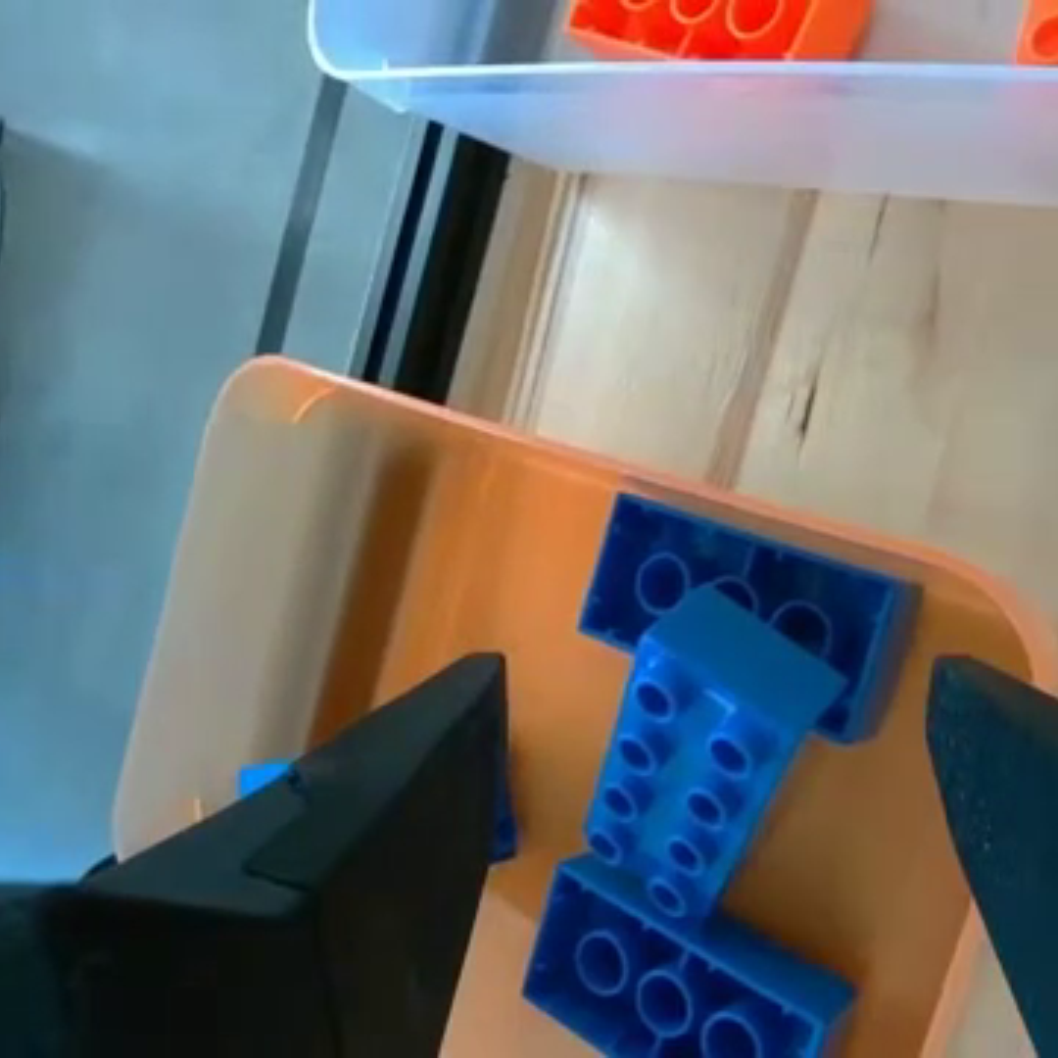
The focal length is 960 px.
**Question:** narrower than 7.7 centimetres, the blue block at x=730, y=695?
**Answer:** Yes.

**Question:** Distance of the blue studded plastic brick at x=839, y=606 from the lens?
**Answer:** 18.2 centimetres.

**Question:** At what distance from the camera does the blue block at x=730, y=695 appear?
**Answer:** 15.9 centimetres.

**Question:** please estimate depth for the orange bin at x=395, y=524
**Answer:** 26.2 centimetres.

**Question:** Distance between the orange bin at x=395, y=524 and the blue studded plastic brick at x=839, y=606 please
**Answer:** 13.4 centimetres.

